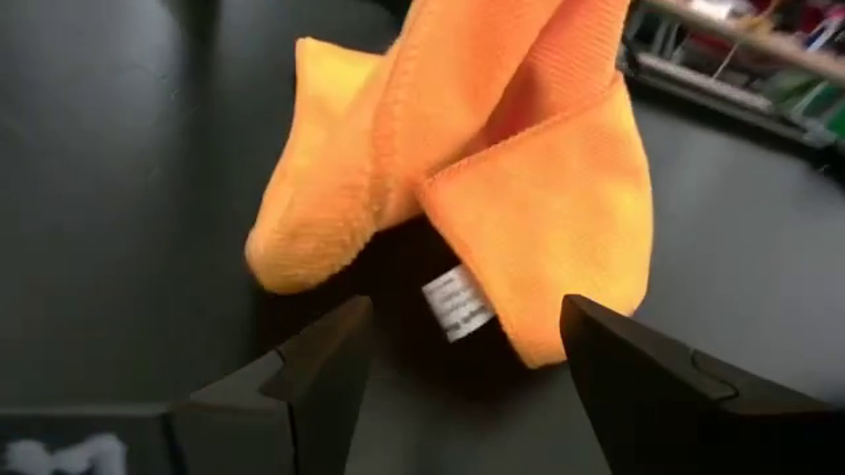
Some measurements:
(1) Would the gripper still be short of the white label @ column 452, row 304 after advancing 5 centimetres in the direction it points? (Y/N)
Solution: N.
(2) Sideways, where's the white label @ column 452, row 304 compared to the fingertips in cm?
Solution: 0.2 centimetres to the left.
